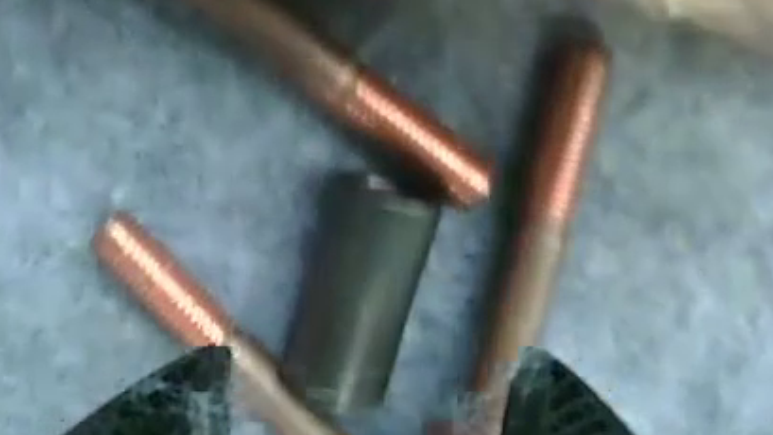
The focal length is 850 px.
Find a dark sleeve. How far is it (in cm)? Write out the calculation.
Position in the image: (361, 288)
Endpoints: (316, 410), (388, 181)
Size in the image = sqrt((388 - 316)^2 + (410 - 181)^2) = 240 px
Real size ≈ 3.8 cm
Distance from the camera = focal length * real size / size in the image = 850 * 3.8 / 240 = 13.5 cm
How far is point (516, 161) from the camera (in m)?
0.140
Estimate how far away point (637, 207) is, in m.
0.141
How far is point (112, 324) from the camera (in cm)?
14.7
